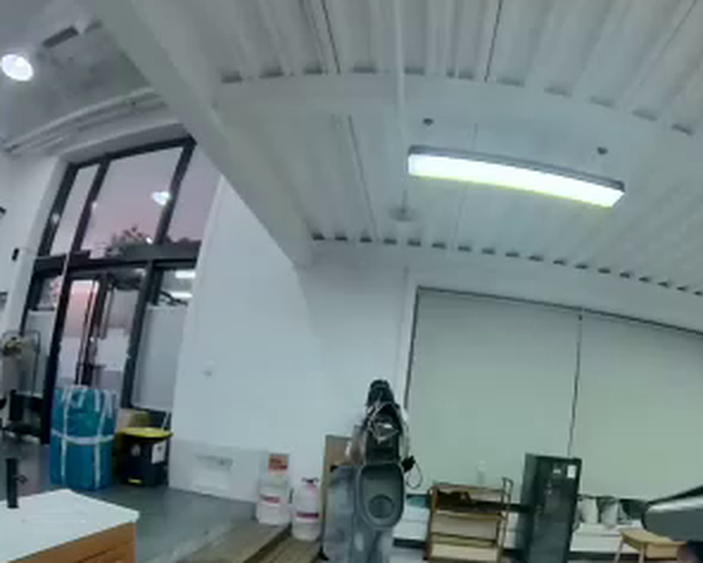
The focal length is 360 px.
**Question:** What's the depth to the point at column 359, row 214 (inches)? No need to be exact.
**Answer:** around 130 inches

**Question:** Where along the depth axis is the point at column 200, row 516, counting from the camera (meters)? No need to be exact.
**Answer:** around 2.36 meters

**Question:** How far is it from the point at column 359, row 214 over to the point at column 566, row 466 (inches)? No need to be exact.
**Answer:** around 108 inches

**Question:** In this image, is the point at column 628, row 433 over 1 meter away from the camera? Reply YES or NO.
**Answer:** YES

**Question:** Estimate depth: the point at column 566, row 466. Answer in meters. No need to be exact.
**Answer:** around 2.20 meters

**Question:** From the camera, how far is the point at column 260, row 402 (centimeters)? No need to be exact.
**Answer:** around 341 centimeters

